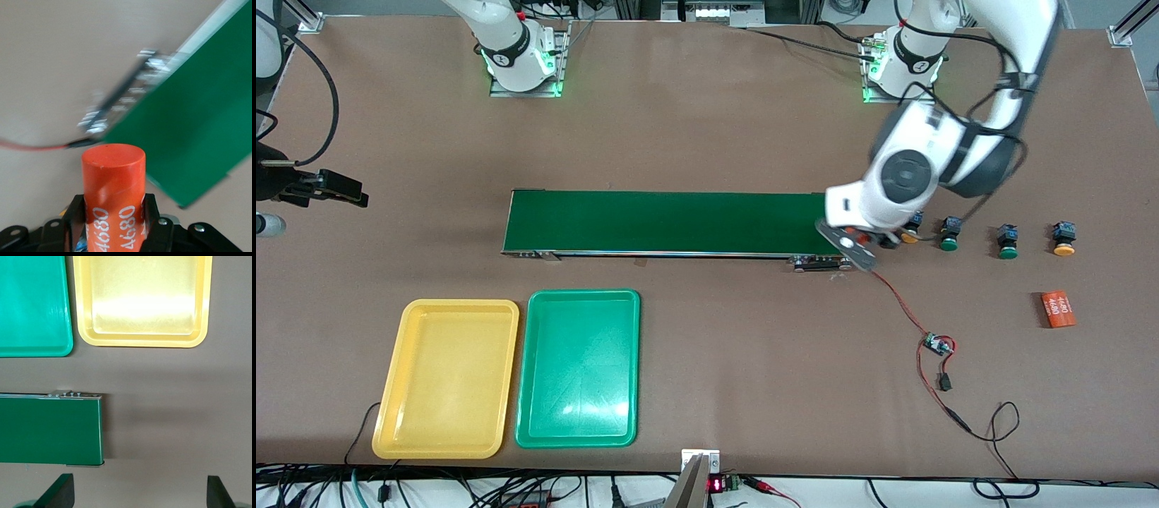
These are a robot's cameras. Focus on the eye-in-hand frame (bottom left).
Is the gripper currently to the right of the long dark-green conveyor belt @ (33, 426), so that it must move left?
Yes
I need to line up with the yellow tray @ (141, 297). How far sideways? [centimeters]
Left 1.9 centimeters
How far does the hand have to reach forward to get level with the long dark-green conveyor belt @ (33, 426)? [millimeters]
Roughly 311 millimeters
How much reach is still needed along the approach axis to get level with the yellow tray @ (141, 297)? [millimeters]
Roughly 336 millimeters
